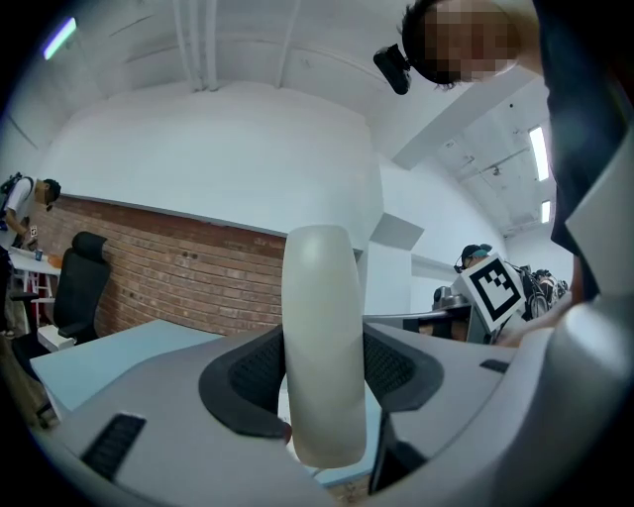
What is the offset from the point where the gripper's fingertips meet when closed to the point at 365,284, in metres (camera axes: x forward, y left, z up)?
(0.804, -0.281, -0.151)

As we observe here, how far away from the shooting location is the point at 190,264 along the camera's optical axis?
75.4 centimetres

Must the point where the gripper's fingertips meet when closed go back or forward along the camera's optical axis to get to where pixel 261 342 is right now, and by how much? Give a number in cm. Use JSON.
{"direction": "back", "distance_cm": 3.0}

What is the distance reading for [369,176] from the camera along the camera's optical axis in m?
1.066

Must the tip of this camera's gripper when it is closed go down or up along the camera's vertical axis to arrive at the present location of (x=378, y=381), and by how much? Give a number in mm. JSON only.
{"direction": "down", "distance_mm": 32}

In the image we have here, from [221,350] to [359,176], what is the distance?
1324 millimetres

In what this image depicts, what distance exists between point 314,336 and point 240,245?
935mm

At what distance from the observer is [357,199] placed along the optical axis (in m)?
1.079

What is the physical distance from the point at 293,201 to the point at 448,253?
164.2cm

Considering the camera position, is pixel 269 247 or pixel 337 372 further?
pixel 269 247

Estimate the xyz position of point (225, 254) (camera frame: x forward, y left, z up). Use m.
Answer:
(0.838, 0.583, -0.016)

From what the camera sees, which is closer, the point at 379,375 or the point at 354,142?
the point at 379,375

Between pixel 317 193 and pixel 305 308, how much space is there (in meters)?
0.978

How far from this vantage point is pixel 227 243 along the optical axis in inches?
33.64

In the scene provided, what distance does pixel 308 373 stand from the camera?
8.9 centimetres

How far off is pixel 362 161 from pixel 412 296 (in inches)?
51.23

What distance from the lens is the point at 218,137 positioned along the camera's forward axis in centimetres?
81.0

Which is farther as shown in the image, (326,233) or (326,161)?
(326,161)

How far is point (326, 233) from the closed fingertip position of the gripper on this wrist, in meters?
0.068

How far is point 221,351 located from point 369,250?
968 mm

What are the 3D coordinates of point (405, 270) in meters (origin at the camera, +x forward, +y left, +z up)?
(1.012, -0.636, -0.136)

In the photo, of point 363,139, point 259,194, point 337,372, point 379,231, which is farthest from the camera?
point 363,139

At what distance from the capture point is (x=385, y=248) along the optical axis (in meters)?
0.995

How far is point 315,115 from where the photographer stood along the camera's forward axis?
1.144 metres

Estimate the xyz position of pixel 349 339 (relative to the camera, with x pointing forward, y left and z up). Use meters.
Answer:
(0.093, -0.020, -0.060)

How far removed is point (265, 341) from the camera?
0.271 feet

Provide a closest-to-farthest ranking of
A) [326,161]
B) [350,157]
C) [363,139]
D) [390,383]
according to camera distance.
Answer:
[390,383] → [326,161] → [350,157] → [363,139]
